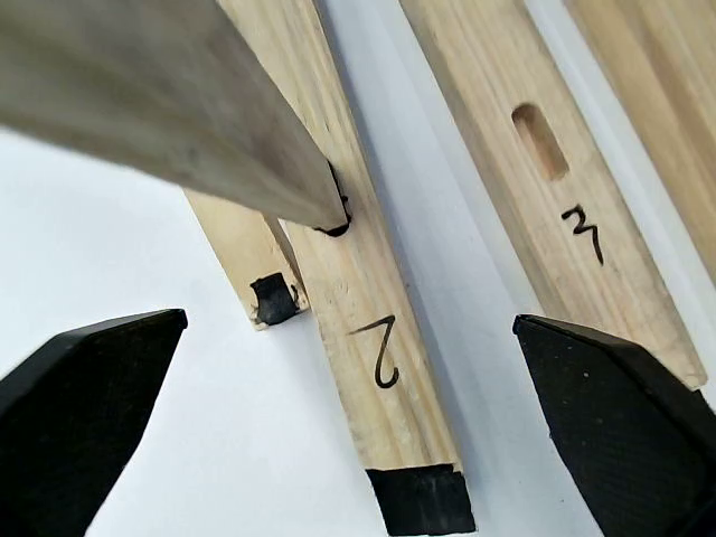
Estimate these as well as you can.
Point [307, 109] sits 12.9cm from the camera.
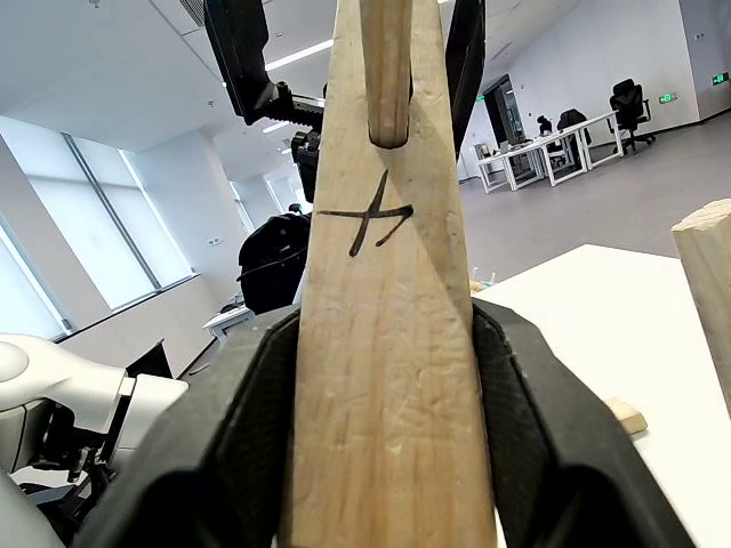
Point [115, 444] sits 24.0cm from the camera.
